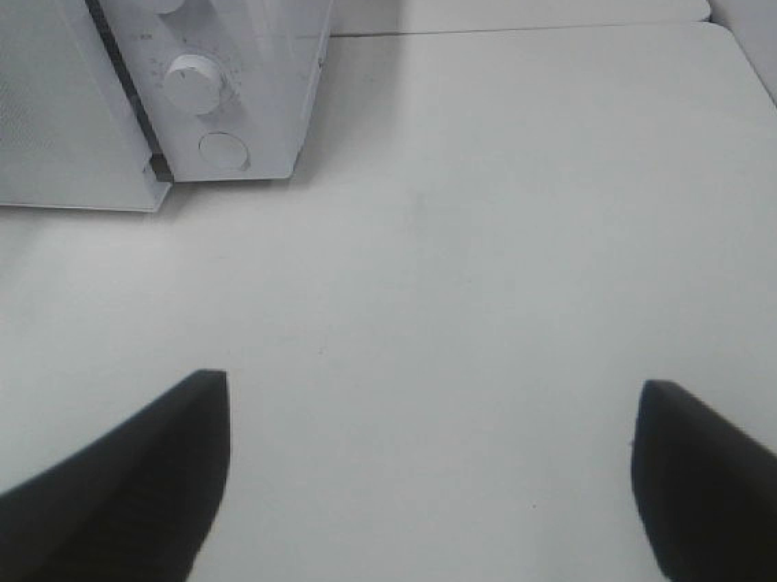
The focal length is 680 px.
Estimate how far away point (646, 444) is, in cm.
11.7
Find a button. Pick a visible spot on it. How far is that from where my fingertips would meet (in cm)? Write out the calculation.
Where the fingertips would meet: pixel (439, 421), depth ≈ 12.0 cm
Button: pixel (224, 149), depth ≈ 50.7 cm
Ahead = object depth - fingertip depth = 50.7 - 12.0 = 38.7 cm
Right of the fingertips ≈ -15.8 cm
Down from the fingertips ≈ -10.1 cm
Total distance = √(ahead² + right² + down²) = √(38.7² + (-15.8)² + (-10.1)²) = 43.0 cm
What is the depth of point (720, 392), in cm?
39.5
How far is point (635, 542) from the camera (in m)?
0.339
